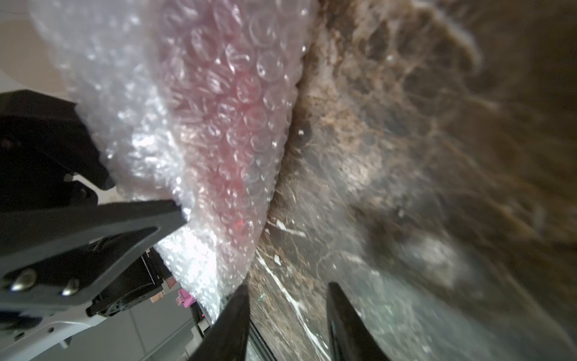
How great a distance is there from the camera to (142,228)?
0.095 metres

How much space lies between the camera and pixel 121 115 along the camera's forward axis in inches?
2.91

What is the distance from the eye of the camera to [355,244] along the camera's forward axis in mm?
102

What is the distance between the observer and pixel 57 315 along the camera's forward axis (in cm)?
25.5

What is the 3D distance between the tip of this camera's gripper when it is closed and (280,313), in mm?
134

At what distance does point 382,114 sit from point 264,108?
0.044 metres

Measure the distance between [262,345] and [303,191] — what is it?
0.290 meters

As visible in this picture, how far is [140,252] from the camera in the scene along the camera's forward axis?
0.108m

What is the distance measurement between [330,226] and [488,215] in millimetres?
63

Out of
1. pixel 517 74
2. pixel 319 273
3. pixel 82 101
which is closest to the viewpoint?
pixel 517 74

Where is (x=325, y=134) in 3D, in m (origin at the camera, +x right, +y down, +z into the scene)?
(0.017, -0.019, 0.092)

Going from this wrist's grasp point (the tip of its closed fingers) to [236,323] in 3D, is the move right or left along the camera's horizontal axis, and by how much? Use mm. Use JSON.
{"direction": "left", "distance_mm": 18}

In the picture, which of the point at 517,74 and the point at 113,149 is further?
the point at 113,149

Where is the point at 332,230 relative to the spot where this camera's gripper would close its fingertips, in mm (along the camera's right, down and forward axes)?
(24, -25, 15)

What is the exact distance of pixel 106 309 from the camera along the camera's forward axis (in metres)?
0.292

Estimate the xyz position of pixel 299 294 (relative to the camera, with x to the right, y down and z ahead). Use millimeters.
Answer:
(9, 86, 163)

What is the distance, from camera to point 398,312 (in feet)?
0.316

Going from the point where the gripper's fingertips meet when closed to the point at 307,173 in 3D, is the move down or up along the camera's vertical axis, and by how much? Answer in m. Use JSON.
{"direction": "up", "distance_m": 0.053}

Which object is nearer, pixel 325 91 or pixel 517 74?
pixel 517 74

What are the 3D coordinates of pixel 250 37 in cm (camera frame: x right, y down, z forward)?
(-1.2, -4.3, 6.5)

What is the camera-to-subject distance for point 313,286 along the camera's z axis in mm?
143

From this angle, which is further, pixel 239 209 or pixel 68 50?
pixel 239 209

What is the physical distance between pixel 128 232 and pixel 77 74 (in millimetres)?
70

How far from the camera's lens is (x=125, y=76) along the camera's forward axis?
0.217ft

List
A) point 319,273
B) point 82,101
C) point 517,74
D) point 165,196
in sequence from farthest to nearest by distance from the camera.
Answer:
point 319,273, point 165,196, point 82,101, point 517,74

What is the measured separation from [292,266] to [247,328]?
89 millimetres
